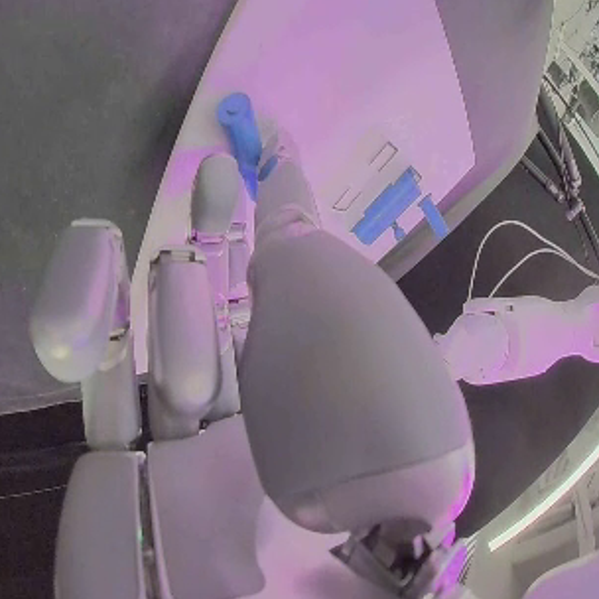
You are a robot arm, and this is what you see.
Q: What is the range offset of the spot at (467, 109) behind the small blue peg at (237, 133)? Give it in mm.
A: 103 mm.
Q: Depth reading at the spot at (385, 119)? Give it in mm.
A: 151 mm.
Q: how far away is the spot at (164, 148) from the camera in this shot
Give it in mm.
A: 98 mm.
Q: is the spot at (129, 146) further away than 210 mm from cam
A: No.
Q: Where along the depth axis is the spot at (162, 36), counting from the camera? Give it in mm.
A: 62 mm.
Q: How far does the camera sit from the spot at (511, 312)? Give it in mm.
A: 368 mm.
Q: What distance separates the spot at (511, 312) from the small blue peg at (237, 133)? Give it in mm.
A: 474 mm.
